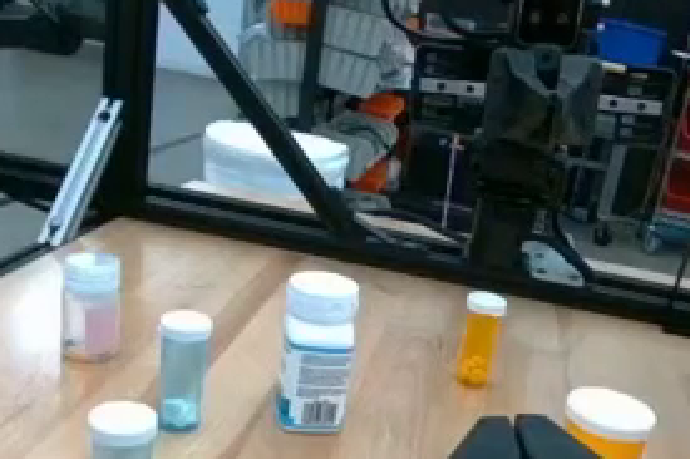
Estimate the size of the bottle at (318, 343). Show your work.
Real span ≈ 9.0 cm
Edge pixels: (310, 432), (325, 272)
Span in pixels = sqrt((325 - 310)^2 + (432 - 272)^2) = 161 px
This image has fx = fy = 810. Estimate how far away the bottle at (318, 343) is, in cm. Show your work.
Distance = focal length * real span / span in pixels = 810 * 9.0 / 161 = 45.3 cm
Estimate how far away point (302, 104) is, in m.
2.737
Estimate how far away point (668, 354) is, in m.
0.682
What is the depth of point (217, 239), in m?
0.752
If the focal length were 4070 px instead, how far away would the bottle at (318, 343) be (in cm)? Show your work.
Distance = focal length * real span / span in pixels = 4070 * 9.0 / 161 = 227.5 cm
